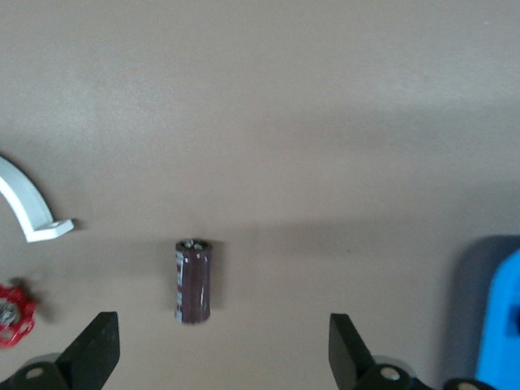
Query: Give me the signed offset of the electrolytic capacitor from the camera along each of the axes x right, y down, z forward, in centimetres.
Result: -4.0, 6.4, 27.1
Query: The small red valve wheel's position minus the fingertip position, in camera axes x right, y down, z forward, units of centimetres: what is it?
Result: -18.0, 2.9, 11.1
